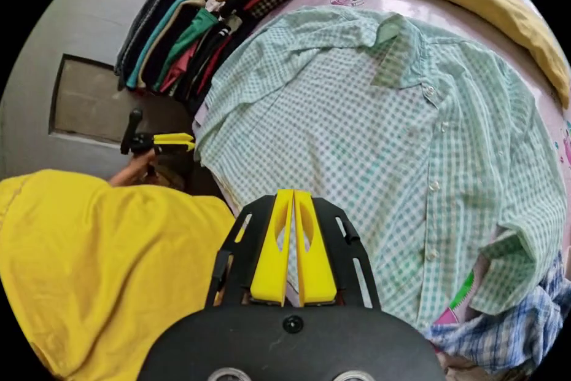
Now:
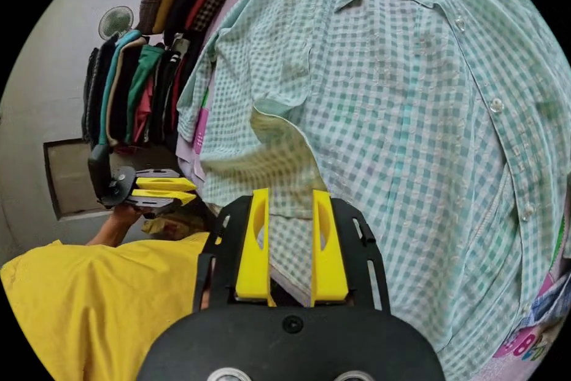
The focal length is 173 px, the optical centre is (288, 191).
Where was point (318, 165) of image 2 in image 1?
[309, 177]
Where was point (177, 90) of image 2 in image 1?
[215, 61]
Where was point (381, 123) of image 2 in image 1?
[357, 167]
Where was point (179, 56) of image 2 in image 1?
[228, 32]
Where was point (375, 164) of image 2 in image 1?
[343, 190]
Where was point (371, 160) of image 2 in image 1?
[342, 186]
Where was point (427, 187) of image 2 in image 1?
[368, 214]
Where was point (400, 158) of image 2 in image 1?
[358, 193]
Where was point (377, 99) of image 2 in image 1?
[361, 152]
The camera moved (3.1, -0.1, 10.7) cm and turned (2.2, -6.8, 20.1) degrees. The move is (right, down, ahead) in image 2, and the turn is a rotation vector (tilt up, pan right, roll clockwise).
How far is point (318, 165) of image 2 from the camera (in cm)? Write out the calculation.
Same point in image 1: (309, 177)
Lens distortion: small
With the camera's turn undone = (309, 177) rotated by (-2.2, 6.8, -20.1) degrees = (325, 173)
Disparity in y = 173 - 165 = 8 px, too small to triangulate
Depth ≈ 20.6 cm
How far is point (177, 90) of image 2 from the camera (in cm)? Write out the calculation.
Same point in image 1: (215, 61)
Lens distortion: too large to triangulate
Depth ≈ 53.8 cm
